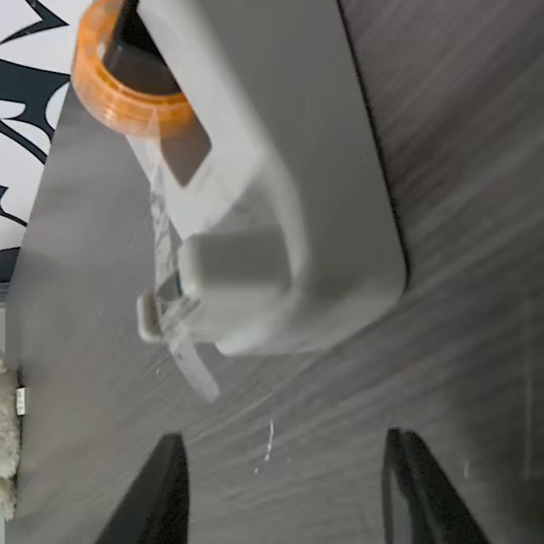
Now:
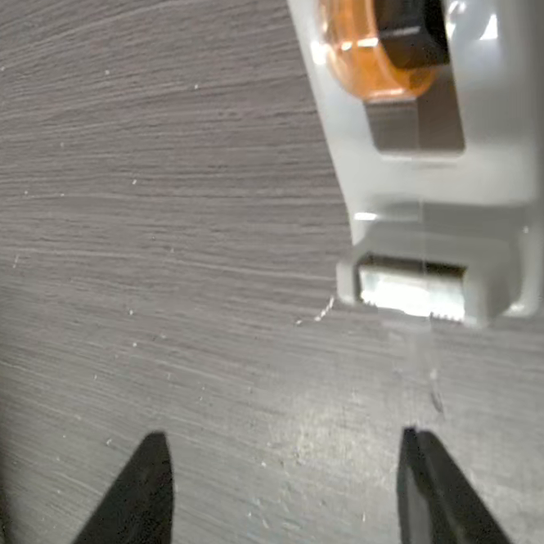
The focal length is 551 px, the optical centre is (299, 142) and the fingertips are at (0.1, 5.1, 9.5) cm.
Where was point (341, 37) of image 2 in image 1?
[102, 96]
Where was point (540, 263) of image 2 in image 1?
[301, 223]
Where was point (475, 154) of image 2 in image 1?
[220, 149]
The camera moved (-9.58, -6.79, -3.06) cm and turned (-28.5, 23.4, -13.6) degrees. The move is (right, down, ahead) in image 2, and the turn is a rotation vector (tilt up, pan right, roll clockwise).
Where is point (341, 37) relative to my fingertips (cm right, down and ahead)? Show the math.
Same point in image 1: (102, 96)
Lens distortion: small
With the camera's turn undone = (102, 96) rotated by (28.5, -23.4, 13.6) degrees = (-254, -417)
Parallax in x = -254 − 341 = -595 px
Pixels from centre = -254 − 299 = -553 px
Depth = (focal length × move right − pixels from centre × move ahead) / parallax = (551 × (-9.58) − (-553) × (-3.06)) / (-595) = (-5278.58 − 1692.18) / (-595) = -6970.76 / (-595) = 11.7 cm
Right of the camera = (x − centre x) × depth / focal length = (341 − 299) × 11.7 / 551 = 0.9 cm
Down from the camera = (y − centre y) × depth / focal length = (37 − 142) × 11.7 / 551 = -2.2 cm
Offset = (right, down, depth) − fingertips = (0.9, -2.2, 11.7) − (0.1, 5.1, 9.5) = (0.8, -7.3, 2.2) cm
Would the fingertips close on that exact spot? no
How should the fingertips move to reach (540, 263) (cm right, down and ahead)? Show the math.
Same point in image 1: (301, 223)
Lens distortion: small
With the camera's turn undone = (301, 223) rotated by (28.5, -23.4, 13.6) degrees = (67, -101)
Parallax in x = 67 − 540 = -473 px
Pixels from centre = 67 − 299 = -232 px
Depth = (focal length × move right − pixels from centre × move ahead) / parallax = (551 × (-9.58) − (-232) × (-3.06)) / (-473) = (-5278.58 − 709.92) / (-473) = -5988.5 / (-473) = 12.7 cm
Right of the camera ≈ 5.6 cm
Down from the camera ≈ 2.6 cm
Offset = (right, down, depth) − fingertips = (5.6, 2.6, 12.7) − (0.1, 5.1, 9.5) = (5.5, -2.5, 3.2) cm
Would the fingertips close on that exact spot? no
